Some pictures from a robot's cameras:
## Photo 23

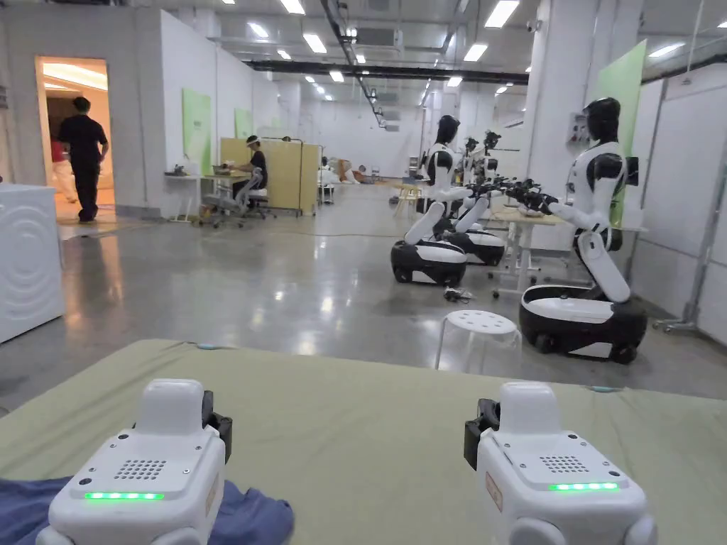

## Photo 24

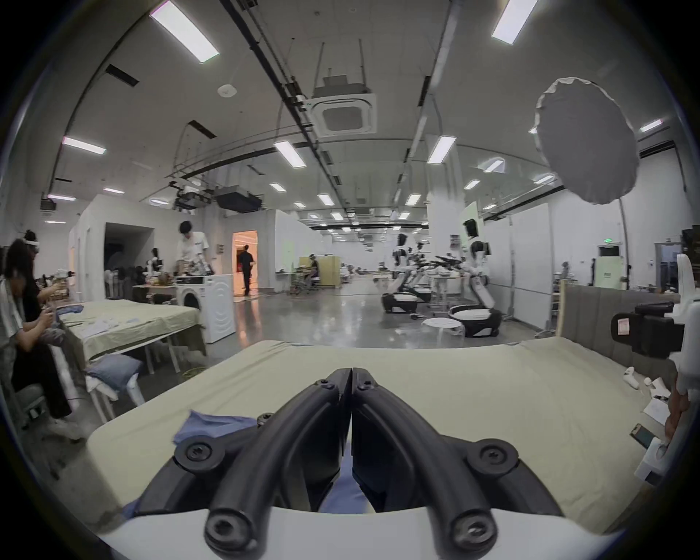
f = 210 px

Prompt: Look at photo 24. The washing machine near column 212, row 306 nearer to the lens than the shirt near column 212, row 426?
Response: no

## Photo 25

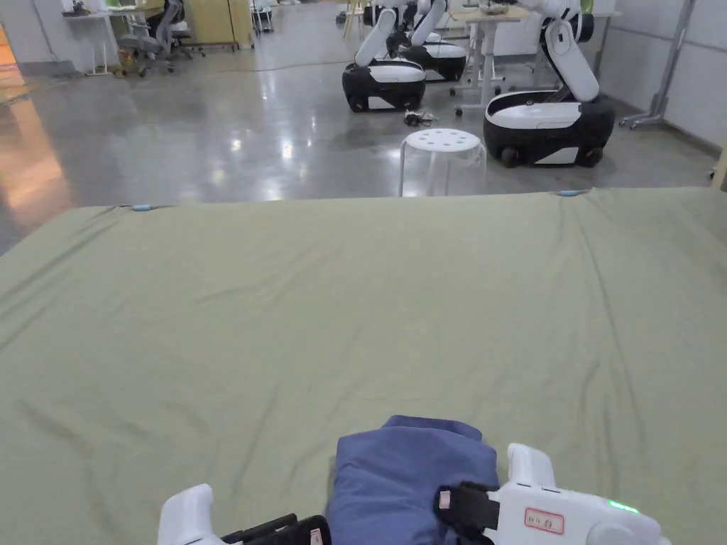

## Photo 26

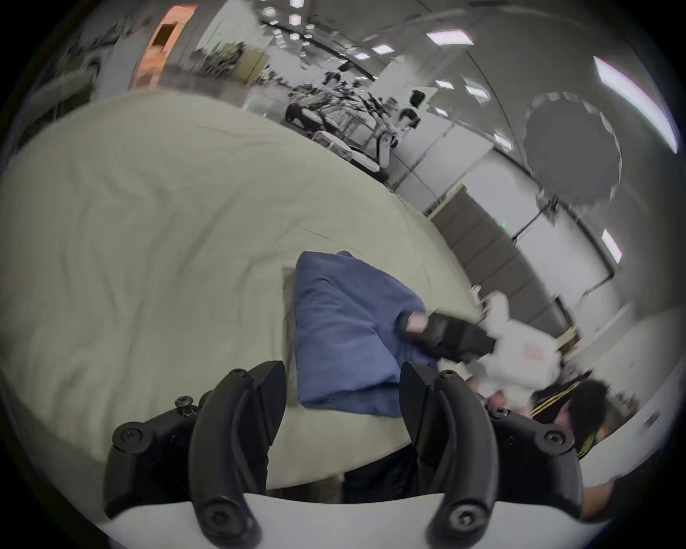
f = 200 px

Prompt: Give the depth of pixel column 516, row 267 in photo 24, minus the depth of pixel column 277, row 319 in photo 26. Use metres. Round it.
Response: 2.5 metres

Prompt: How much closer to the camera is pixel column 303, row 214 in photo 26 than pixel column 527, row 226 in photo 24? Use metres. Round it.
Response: 2.0 metres

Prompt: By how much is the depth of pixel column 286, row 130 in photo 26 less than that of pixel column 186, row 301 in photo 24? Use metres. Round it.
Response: 1.3 metres

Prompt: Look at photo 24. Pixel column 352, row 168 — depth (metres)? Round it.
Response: 7.6 metres

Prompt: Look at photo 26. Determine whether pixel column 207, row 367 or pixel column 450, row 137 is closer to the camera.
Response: pixel column 207, row 367

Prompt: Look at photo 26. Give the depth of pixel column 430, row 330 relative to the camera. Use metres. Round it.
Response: 0.2 metres

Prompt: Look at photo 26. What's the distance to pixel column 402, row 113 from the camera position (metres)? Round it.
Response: 1.9 metres

